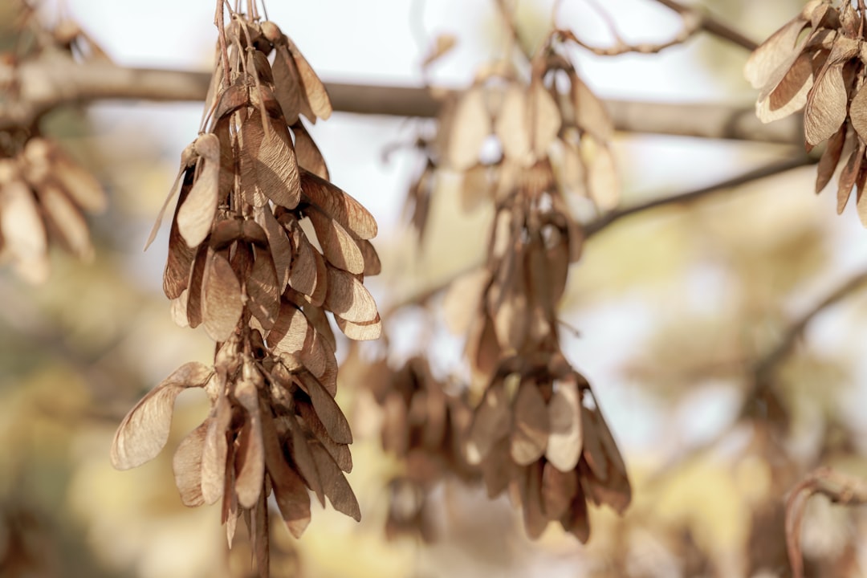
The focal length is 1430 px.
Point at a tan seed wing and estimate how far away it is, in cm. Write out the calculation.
Position in the image: (249, 447)
Opposite edges: (249, 380), (249, 507)
Size in the image = 507 − 380 = 127 px
Physical size ≈ 3.0 cm
Depth = focal length × physical size / size in the image = 1430 × 3.0 / 127 = 33.8 cm
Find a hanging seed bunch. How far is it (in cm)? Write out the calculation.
Position in the image: (529, 286)
Opposite edges: (543, 530), (550, 37)
Size in the image = √((550 − 543)² + (530 − 37)²) = 493 px
Physical size ≈ 17.5 cm
Depth = focal length × physical size / size in the image = 1430 × 17.5 / 493 = 50.8 cm
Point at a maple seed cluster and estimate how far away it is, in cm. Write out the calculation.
Position in the image: (259, 296)
Opposite edges: (263, 574), (268, 23)
Size in the image = √((268 − 263)² + (574 − 23)²) = 551 px
Physical size ≈ 13.6 cm
Depth = focal length × physical size / size in the image = 1430 × 13.6 / 551 = 35.3 cm
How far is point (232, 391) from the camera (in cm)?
34.8
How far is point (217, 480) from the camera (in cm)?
33.4
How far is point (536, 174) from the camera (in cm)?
52.3
